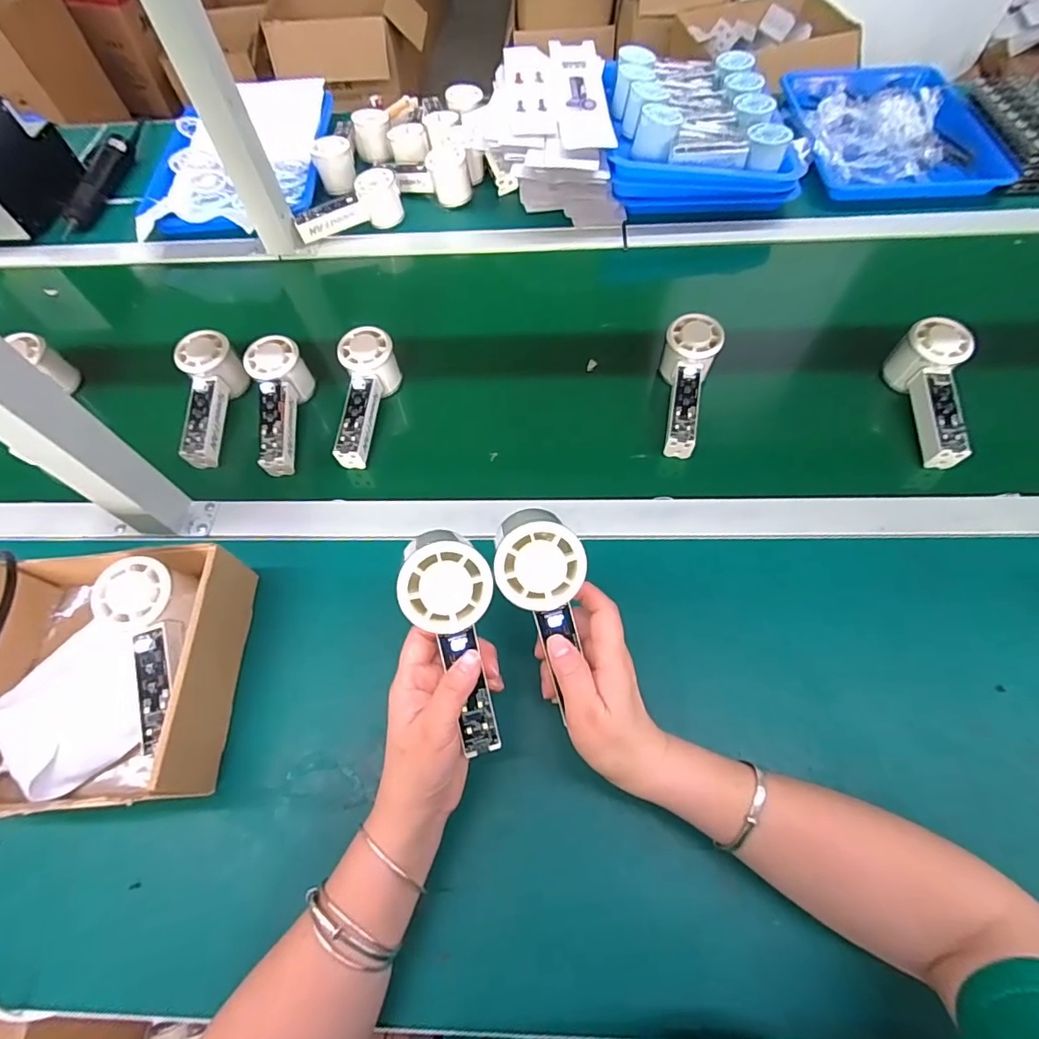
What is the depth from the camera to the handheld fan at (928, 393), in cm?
52.3
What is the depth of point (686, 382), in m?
0.514
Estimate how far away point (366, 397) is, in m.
0.530
